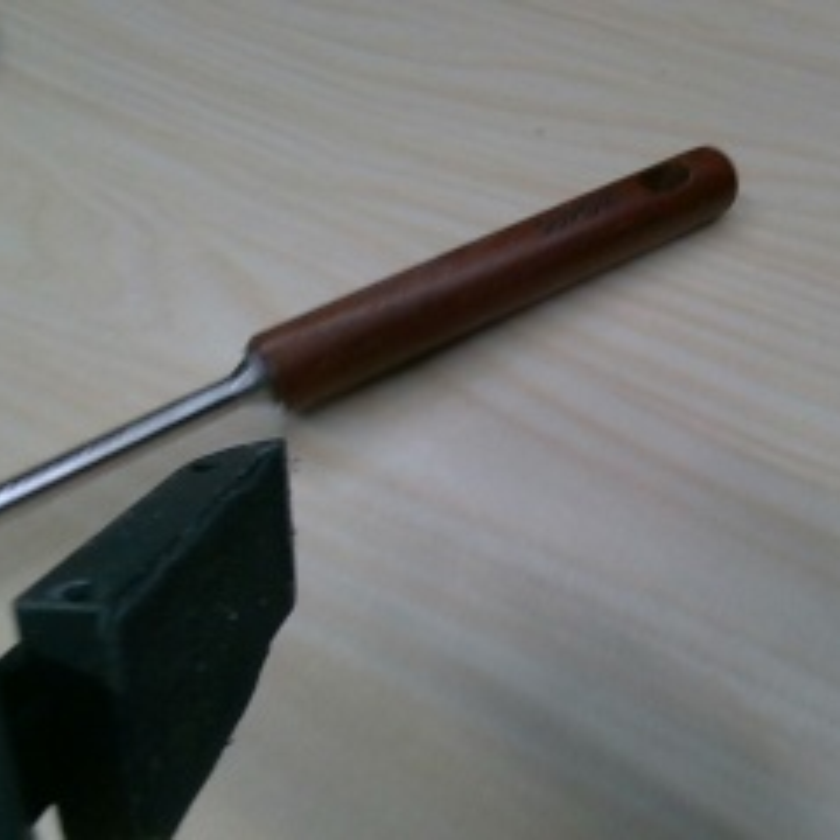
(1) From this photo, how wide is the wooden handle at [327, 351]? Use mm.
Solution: 17 mm.
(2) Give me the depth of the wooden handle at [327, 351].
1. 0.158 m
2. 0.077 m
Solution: 1
